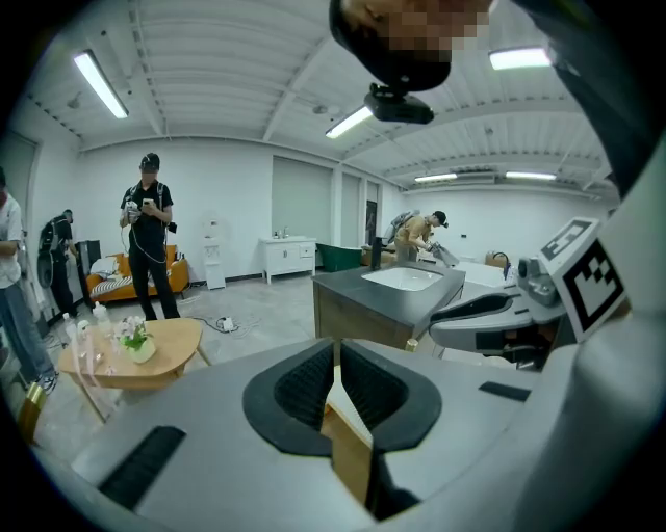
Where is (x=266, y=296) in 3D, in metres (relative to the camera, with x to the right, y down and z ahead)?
(-1.014, 0.476, 2.132)

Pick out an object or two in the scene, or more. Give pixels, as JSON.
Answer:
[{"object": "person", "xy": [149, 234]}, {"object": "orange sofa", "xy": [120, 275]}]

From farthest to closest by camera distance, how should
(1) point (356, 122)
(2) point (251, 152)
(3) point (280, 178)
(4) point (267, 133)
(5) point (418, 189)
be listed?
(5) point (418, 189), (3) point (280, 178), (2) point (251, 152), (4) point (267, 133), (1) point (356, 122)

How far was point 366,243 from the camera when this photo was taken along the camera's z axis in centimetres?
475.6

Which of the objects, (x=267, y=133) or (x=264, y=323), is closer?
(x=264, y=323)

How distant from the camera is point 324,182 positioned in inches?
137.37

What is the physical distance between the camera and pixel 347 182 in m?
3.892

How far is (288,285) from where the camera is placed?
262.2cm

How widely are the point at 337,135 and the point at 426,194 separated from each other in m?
3.808

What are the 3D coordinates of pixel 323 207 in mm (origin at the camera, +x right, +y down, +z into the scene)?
(-338, -1349, 3614)

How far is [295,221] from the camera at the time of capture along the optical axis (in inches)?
128.15

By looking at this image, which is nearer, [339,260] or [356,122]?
[356,122]

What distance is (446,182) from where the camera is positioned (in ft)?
12.225

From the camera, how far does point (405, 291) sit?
533mm

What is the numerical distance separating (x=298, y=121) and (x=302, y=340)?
317.7 centimetres

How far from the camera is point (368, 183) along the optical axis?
14.398 ft

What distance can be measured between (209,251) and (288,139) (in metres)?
2.508

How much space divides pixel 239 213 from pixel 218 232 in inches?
21.02
